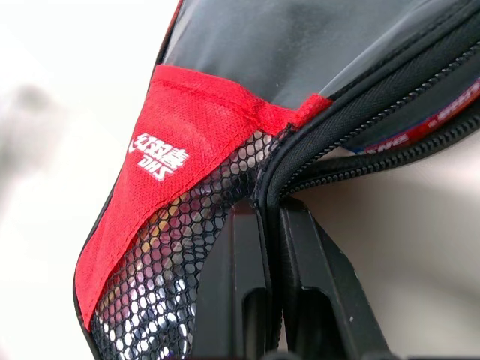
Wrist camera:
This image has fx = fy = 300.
Q: Estimate the real-world distance between the point at 189,295 and the paddle at 421,127. (Unit: centimetres) Round it. Return JSON.
A: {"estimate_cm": 9}
Q: I want to know how far the point at 174,257 is from the point at 234,98. (Unit: centimetres) Round it. Return JSON.
A: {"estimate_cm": 6}
Q: Depth reading at the paddle at 421,127 in centimetres? Round it. Return JSON.
A: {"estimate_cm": 9}
Q: Could you figure out which of the point at 234,98 and the point at 282,220 is farther away? Return JSON.
A: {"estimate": "point at 234,98"}
Q: Compute the depth of the point at 135,323 in camera coordinates. (Unit: centimetres) Round it. Return JSON.
A: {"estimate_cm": 11}
Q: What's the straight distance from the point at 282,220 over to the point at 166,343 in centimetres? Round it. Return JSON.
A: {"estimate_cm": 6}
Q: What's the distance from my viewpoint to the point at 189,295 in centimetres? Round it. Return JSON.
A: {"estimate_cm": 10}
Q: What is the depth value of the point at 237,192 in centimetres? Round it. Return JSON.
A: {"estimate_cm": 10}
